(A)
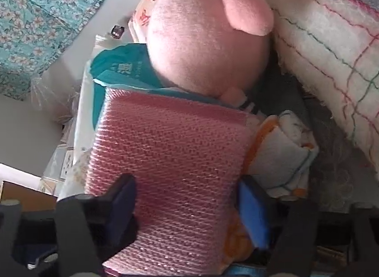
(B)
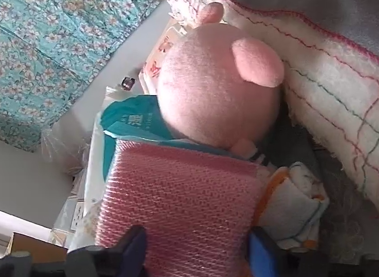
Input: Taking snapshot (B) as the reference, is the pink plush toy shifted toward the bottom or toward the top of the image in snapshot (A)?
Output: toward the top
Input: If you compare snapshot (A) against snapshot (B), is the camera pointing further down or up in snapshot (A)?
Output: down
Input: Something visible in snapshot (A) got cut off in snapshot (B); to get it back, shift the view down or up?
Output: down
